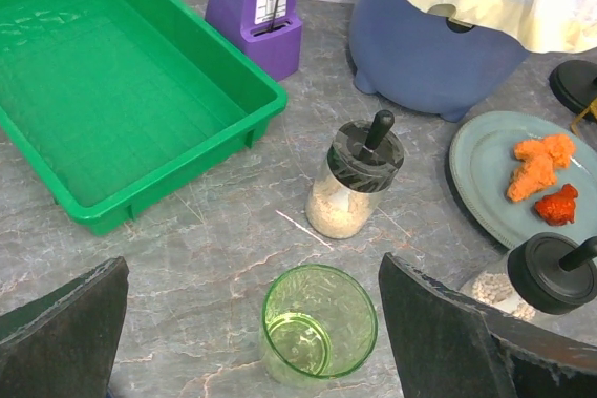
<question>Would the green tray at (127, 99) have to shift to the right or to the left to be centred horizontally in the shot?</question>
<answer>Right</answer>
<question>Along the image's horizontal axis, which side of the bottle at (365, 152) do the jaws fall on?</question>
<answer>Left</answer>
